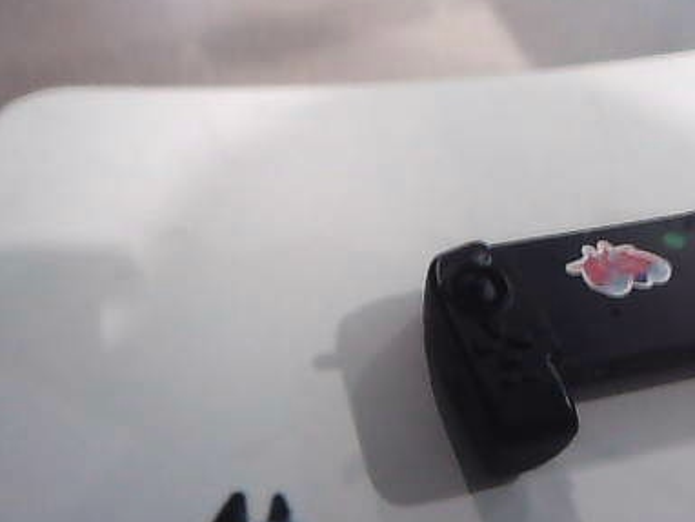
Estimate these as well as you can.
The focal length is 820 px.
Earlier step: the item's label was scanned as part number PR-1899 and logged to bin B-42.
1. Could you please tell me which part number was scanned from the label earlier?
PR-1899
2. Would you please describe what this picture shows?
A black game controller with a colorful sticker rests on a white surface, partly cut off by the right edge, with two dark gripper tips visible at the bottom.
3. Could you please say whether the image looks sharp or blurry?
Somewhat blurry
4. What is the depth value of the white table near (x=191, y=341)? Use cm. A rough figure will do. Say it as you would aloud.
Forty-one centimetres
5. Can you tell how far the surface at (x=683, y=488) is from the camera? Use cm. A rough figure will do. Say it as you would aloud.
Thirty-seven centimetres
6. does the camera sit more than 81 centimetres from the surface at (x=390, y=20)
Yes
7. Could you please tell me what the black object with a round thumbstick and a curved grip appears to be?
A handheld game controller
